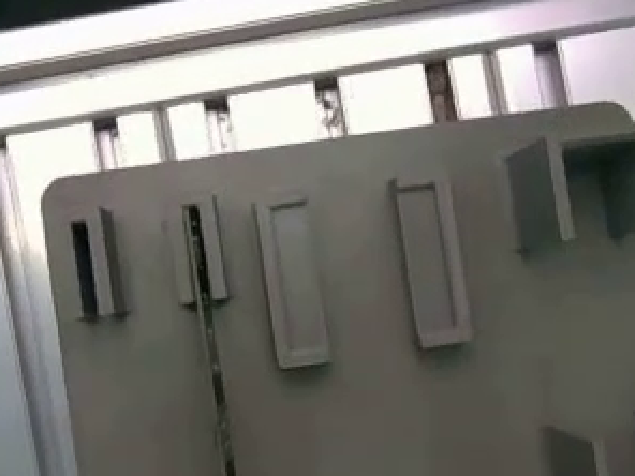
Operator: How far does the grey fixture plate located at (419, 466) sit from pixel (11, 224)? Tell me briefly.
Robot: distance from pixel (11, 224) to the grey fixture plate located at (419, 466) is roughly 16.6 cm
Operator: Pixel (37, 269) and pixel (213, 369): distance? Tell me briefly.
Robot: A string stretched from pixel (37, 269) to pixel (213, 369) would measure 7.2 cm.
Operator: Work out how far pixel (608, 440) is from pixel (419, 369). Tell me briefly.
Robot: Straight-line distance, pixel (608, 440) to pixel (419, 369): 7.0 cm.
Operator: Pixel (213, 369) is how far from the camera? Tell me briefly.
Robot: In this image, the depth of pixel (213, 369) is roughly 28.5 cm.
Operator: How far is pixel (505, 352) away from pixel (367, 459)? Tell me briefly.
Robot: A string stretched from pixel (505, 352) to pixel (367, 459) would measure 6.0 cm.
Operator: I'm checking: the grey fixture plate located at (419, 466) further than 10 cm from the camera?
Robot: Yes.
